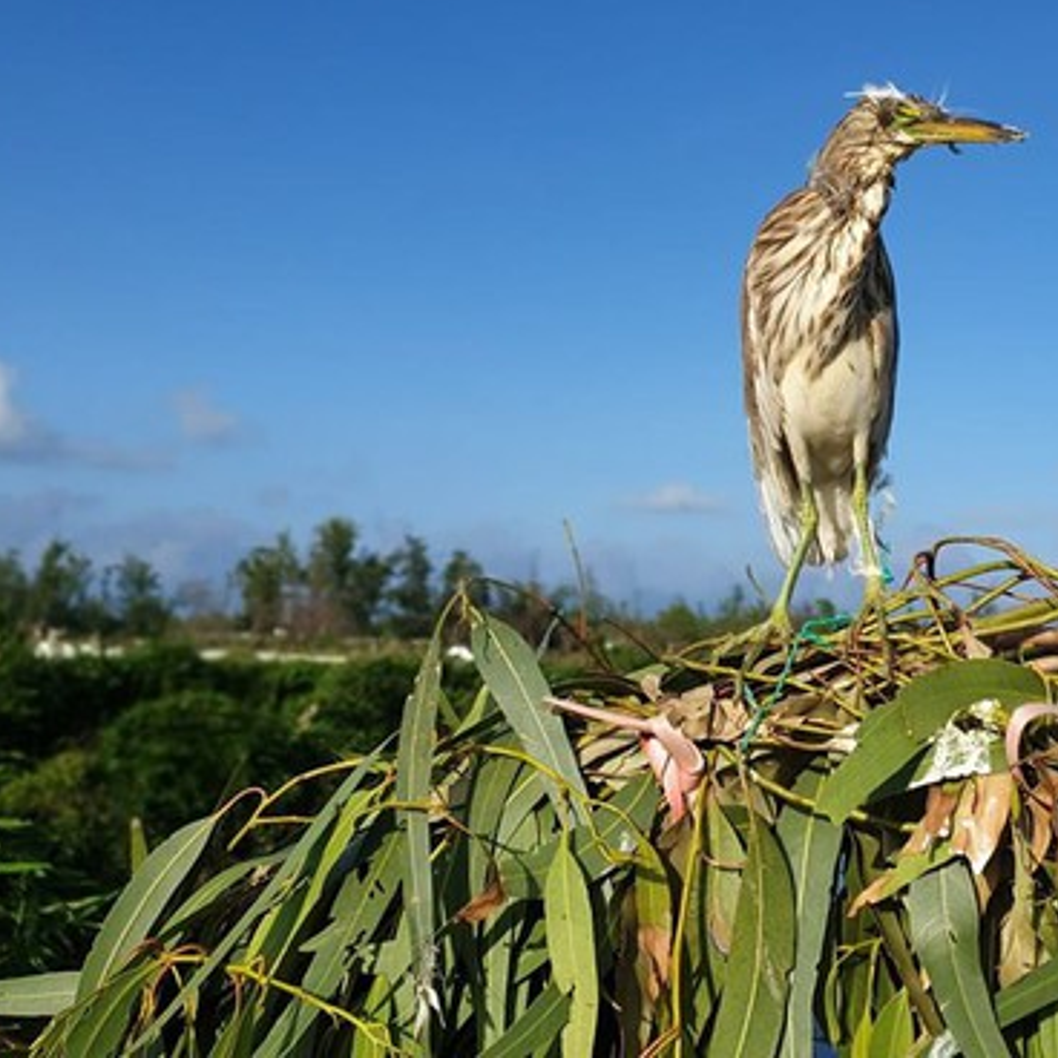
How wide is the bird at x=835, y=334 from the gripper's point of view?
0.09 meters wide.

